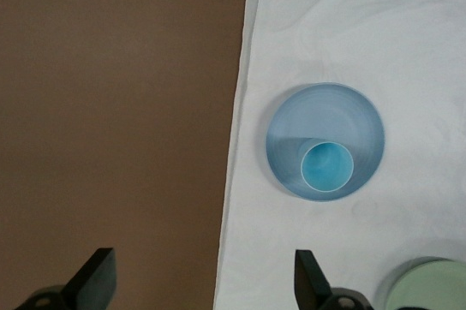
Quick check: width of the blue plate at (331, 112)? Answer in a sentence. The width across the blue plate at (331, 112) works out to 19.9 centimetres.
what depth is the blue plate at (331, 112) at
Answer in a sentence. The camera sees the blue plate at (331, 112) at a depth of 55.4 centimetres.
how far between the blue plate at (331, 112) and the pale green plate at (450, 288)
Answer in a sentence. The distance separating the blue plate at (331, 112) and the pale green plate at (450, 288) is roughly 39.7 centimetres.
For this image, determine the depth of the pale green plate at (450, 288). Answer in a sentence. In this image, the depth of the pale green plate at (450, 288) is roughly 60.4 centimetres.
